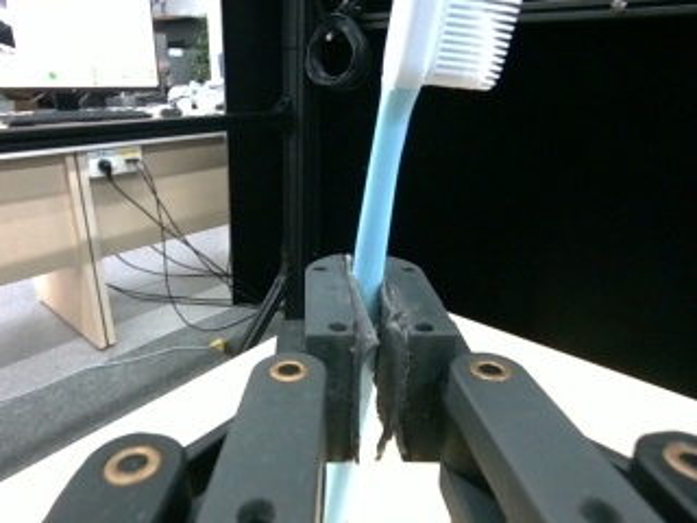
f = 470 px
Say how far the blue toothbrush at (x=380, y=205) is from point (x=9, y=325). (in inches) About 83 inches.
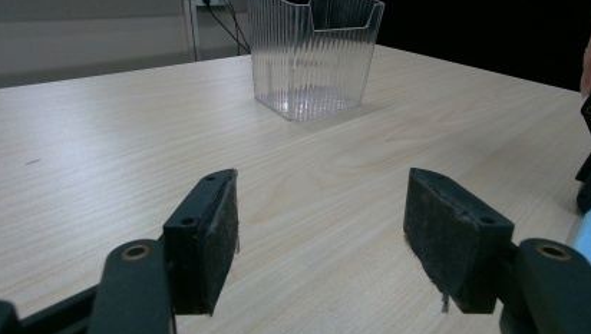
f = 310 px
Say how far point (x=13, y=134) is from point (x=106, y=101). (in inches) About 4 inches.
